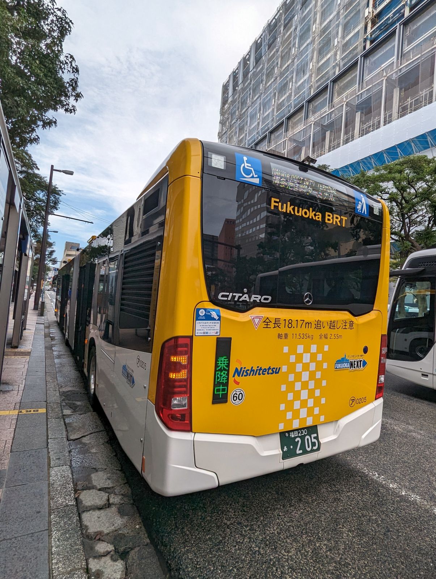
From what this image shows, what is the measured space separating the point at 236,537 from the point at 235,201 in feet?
7.74

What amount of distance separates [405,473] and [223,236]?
310 cm

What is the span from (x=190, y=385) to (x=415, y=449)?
338cm

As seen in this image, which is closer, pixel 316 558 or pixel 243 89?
pixel 316 558

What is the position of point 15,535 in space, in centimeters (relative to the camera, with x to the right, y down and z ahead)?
(-136, 165, 223)

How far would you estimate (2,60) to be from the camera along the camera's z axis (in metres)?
7.16

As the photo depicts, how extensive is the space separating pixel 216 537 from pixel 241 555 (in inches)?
9.1

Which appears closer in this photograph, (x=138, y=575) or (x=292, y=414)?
(x=138, y=575)

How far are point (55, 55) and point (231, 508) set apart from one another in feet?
36.3

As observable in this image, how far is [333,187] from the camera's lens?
2.92 metres

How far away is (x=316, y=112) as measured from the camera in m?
34.0

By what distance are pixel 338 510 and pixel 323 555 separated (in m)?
0.57

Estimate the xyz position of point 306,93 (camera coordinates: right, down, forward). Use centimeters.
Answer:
(944, -2083, 3544)

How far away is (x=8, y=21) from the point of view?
6934 millimetres

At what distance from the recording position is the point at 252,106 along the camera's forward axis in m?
47.3

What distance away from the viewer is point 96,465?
3.26 meters

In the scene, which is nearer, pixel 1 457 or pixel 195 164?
pixel 195 164

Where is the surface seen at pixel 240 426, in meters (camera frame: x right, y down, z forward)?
(0.16, 0.98, 2.37)

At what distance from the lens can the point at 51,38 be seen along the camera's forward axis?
8.88 meters

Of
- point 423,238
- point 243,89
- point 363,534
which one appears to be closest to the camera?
point 363,534

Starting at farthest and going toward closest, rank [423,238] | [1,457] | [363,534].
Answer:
[423,238], [1,457], [363,534]

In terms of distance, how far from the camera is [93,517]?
248 cm

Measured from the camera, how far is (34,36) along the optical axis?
8633 mm
